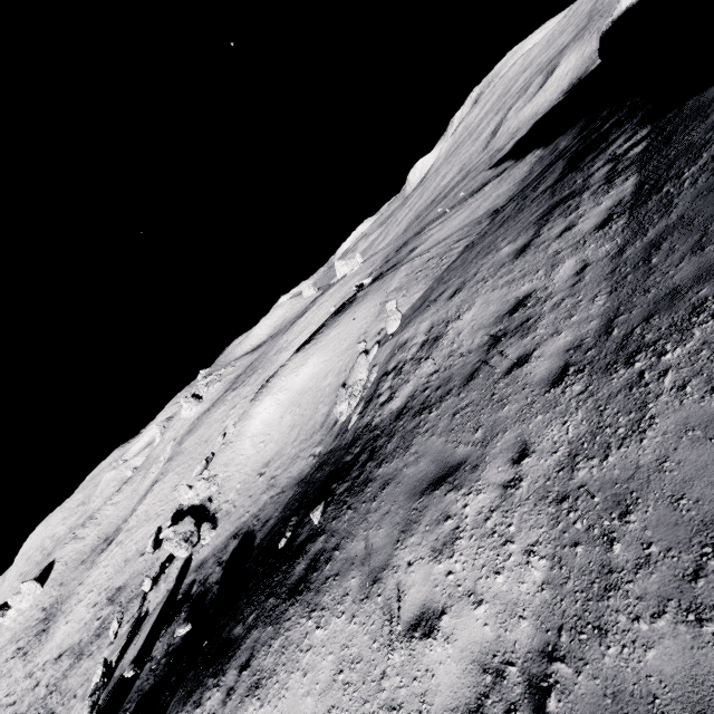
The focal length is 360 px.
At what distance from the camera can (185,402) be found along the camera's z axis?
55.3m

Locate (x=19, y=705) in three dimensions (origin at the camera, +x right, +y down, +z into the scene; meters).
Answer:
(-24.99, 25.82, 26.44)

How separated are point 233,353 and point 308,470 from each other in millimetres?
62754

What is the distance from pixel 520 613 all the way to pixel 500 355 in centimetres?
435

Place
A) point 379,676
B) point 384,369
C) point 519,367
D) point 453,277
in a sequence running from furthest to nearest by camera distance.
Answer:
1. point 453,277
2. point 384,369
3. point 519,367
4. point 379,676

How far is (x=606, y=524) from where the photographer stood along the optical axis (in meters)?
3.29

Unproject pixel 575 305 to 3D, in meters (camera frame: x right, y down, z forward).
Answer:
(3.69, -0.88, 6.04)

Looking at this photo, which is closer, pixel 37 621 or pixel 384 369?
pixel 384 369

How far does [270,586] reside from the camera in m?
7.43

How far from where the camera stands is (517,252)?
927 cm

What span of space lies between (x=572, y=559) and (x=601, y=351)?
2711 mm

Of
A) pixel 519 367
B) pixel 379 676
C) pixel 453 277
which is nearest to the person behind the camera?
pixel 379 676

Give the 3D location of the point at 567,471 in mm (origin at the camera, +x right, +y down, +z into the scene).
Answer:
(2365, 1286, 4016)

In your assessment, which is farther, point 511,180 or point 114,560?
point 114,560

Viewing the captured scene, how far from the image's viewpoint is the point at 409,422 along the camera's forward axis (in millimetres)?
7863

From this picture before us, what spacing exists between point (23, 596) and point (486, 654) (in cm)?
6651

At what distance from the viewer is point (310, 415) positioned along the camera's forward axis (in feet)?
51.4

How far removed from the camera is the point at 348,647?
4703 millimetres

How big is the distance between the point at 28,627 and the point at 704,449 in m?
63.1

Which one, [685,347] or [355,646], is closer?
[685,347]

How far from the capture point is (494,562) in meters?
3.96

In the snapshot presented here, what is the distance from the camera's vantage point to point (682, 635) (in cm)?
242

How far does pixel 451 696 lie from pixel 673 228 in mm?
6573
